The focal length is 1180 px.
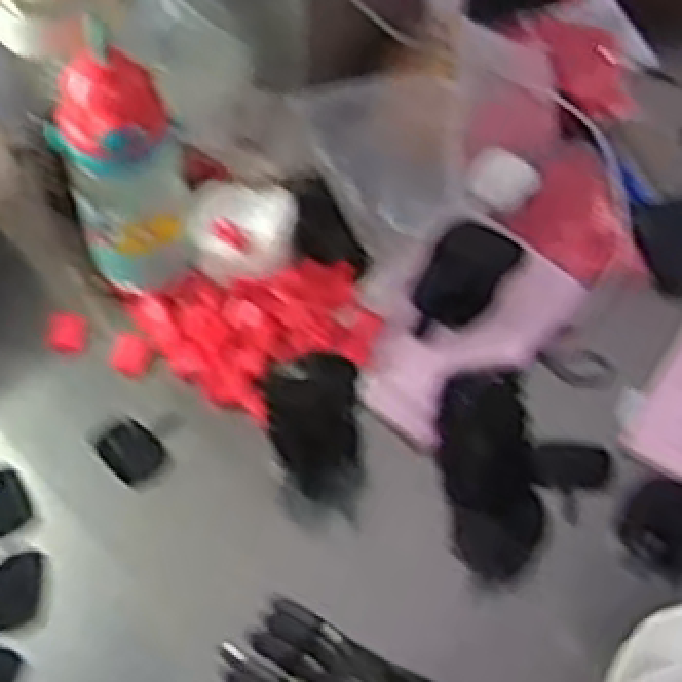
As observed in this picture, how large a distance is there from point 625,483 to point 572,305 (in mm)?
146

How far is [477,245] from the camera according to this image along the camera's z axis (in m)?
0.813

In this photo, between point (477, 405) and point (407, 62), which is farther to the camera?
point (407, 62)

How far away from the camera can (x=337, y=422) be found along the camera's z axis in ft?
2.491

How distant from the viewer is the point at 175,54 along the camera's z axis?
92.9 centimetres

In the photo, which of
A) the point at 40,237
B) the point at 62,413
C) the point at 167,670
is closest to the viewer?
the point at 167,670

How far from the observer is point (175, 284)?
2.900 ft

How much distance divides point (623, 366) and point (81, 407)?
15.37 inches

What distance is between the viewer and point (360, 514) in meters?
0.846

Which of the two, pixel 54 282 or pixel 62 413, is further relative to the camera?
pixel 54 282

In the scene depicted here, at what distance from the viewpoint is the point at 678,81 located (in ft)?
3.406

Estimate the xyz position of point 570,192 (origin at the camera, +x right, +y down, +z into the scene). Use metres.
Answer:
(0.175, -0.114, 0.896)

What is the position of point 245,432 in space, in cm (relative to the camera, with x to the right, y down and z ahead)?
(-6.8, 6.5, 84.3)

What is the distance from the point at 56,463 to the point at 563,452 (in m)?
0.348

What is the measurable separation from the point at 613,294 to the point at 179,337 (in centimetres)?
32.5

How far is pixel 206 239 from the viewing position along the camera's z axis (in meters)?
0.868

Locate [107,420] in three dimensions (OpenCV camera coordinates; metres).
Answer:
(-0.165, 0.056, 0.834)

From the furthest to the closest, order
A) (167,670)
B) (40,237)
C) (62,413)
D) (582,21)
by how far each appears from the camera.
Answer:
(582,21)
(40,237)
(62,413)
(167,670)

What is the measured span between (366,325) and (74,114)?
25.4 centimetres

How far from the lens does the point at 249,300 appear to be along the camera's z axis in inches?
33.86

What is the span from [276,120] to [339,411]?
27.6cm

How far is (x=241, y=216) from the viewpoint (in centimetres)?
88.4

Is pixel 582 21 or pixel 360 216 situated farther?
pixel 582 21
